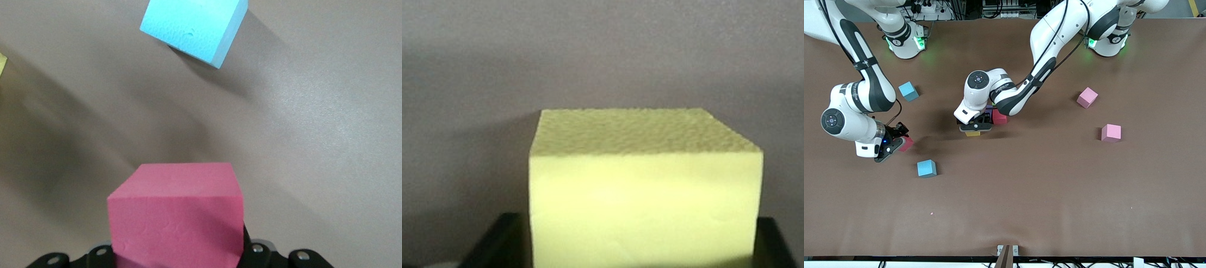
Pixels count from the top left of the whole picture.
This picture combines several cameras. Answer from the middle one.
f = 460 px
How far left or right of the fingertips is the yellow block at <647, 228>? Measure in cm.
Answer: 0.5 cm to the right
Is the yellow block at <647, 228> higher or lower than the gripper's aim point in the wrist camera, and by what distance? Measure in cm.
Answer: 2.7 cm up
